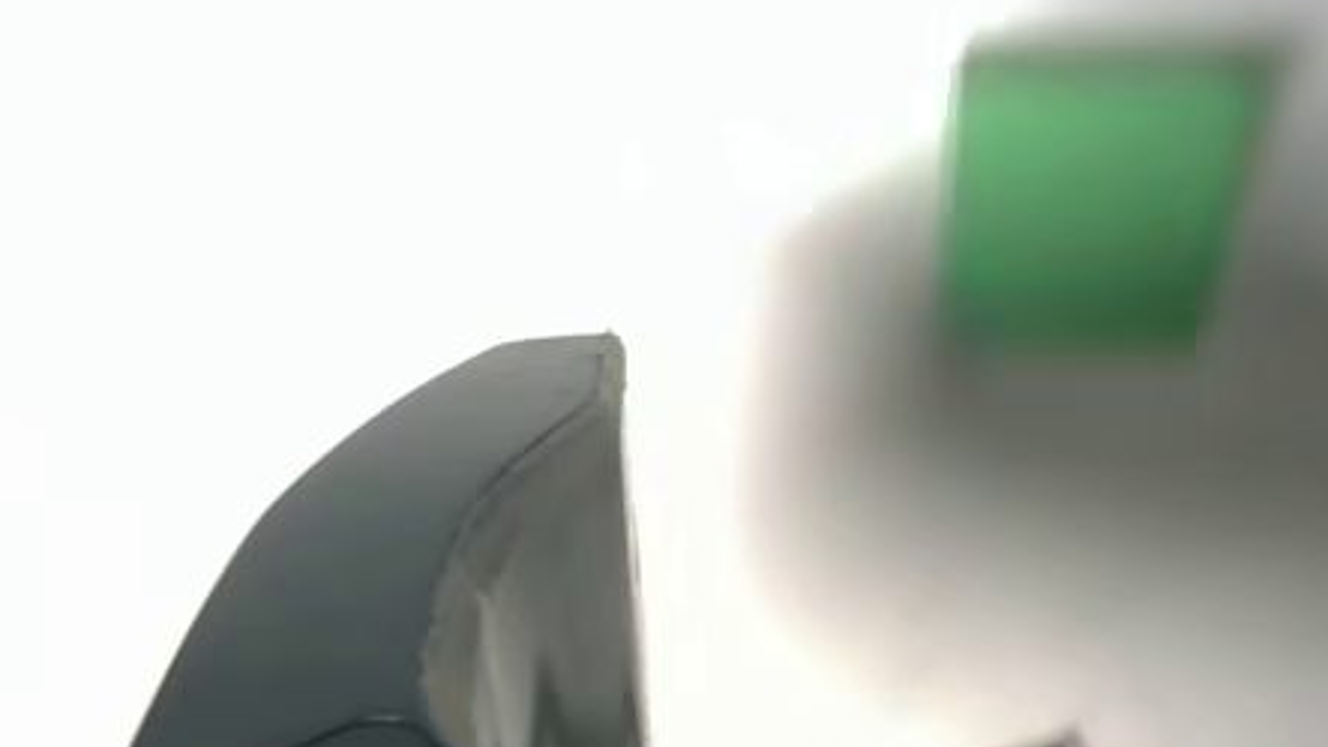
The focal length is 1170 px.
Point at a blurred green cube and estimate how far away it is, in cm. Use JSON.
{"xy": [1104, 196], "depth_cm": 20.4}
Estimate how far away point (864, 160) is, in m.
0.213
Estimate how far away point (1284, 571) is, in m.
0.227
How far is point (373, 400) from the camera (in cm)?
26.5
